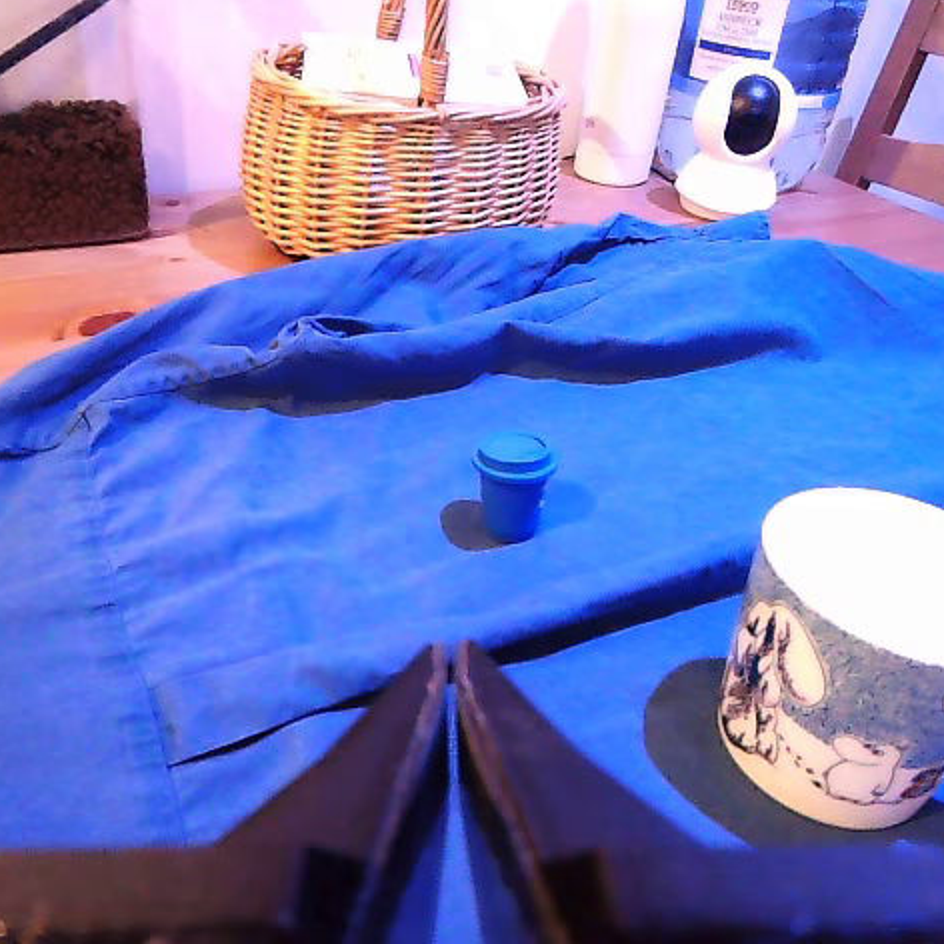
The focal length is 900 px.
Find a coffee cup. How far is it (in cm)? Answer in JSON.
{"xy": [887, 665], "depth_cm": 24.7}
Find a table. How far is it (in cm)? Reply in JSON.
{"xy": [265, 565], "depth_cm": 37.0}
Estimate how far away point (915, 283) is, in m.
0.56
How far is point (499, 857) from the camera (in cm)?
8.8
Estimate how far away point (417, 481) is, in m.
0.43
